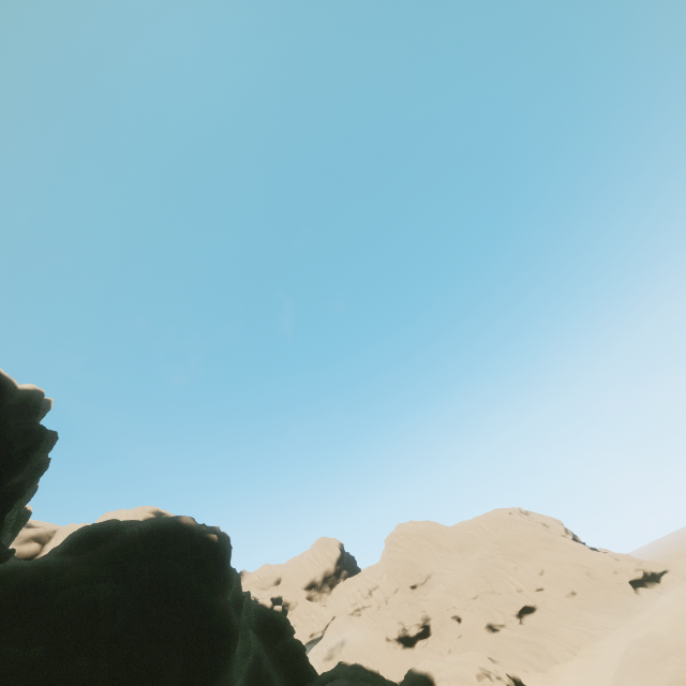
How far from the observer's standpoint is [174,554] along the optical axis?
1967cm

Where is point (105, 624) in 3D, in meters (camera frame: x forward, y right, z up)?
(14.95, -10.34, -12.26)

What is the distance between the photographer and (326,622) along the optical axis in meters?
60.4

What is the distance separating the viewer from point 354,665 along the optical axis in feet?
113

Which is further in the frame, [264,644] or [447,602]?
[447,602]

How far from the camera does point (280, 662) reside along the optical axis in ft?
107

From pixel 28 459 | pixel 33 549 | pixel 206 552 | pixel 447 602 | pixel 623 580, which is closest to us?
pixel 206 552

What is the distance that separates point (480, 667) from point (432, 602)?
40.9m

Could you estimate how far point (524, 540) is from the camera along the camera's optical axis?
181 ft

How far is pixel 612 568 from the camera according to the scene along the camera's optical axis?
45.6 m

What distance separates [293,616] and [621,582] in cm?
5429

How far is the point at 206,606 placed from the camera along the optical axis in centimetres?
1694

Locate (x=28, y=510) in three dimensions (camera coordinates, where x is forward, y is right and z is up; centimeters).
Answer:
(4794, -4397, -2344)

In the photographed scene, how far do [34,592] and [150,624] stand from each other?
19.8ft

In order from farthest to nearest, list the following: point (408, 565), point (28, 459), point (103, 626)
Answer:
1. point (408, 565)
2. point (28, 459)
3. point (103, 626)

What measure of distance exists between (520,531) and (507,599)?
39.7 feet

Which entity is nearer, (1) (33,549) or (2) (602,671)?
(2) (602,671)

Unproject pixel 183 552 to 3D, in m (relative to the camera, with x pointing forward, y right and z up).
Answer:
(19.94, -9.25, -12.18)

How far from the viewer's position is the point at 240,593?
25.5m

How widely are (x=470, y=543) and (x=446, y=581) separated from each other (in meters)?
8.27

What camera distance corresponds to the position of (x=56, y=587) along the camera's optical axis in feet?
54.2

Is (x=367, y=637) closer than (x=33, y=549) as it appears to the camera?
Yes

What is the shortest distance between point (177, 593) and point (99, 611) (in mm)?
3269
